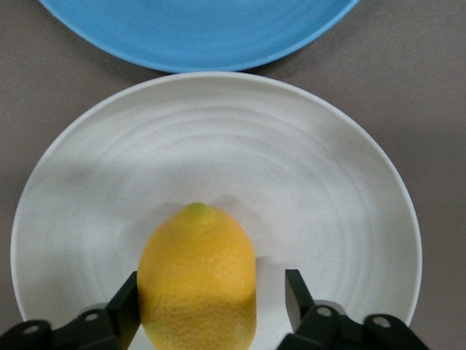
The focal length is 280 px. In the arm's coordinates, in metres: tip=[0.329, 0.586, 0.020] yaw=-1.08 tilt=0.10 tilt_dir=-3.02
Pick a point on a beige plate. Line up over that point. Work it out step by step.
Beige plate: pixel (328, 204)
Going straight down, the gripper lands at: (216, 278)
Gap right in the picture ≈ 0.065 m
Gap up in the picture ≈ 0.041 m
Picture right, in the arm's axes = (cos(yaw), sin(yaw)) = (cos(-1.08), sin(-1.08)) = (0.471, -0.882)
Picture up, in the arm's axes = (-sin(yaw), cos(yaw)) = (0.882, 0.471)
Move = gap right × picture right + gap up × picture up = 0.065 × (0.471, -0.882) + 0.041 × (0.882, 0.471) = (0.067, -0.038) m
Goal = tip + move = (0.329, 0.586) + (0.067, -0.038) = (0.396, 0.548) m
Distance to move = √(0.067² + (-0.038)²) = 0.077 m
Lined up already (within 0.02 m)? 0.077 ≥ 0.02, so no
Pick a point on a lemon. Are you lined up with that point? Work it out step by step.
Lemon: pixel (198, 277)
Going straight down, the gripper lands at: (216, 278)
Gap right in the picture ≈ -0.004 m
Gap up in the picture ≈ 0.022 m
Picture right, in the arm's axes = (cos(yaw), sin(yaw)) = (cos(-1.08), sin(-1.08)) = (0.471, -0.882)
Picture up, in the arm's axes = (-sin(yaw), cos(yaw)) = (0.882, 0.471)
Move = gap right × picture right + gap up × picture up = -0.004 × (0.471, -0.882) + 0.022 × (0.882, 0.471) = (0.018, 0.014) m
Goal = tip + move = (0.329, 0.586) + (0.018, 0.014) = (0.347, 0.600) m
Distance to move = √(0.018² + 0.014²) = 0.023 m
Lined up (within 0.02 m)? 0.023 ≥ 0.02, so no
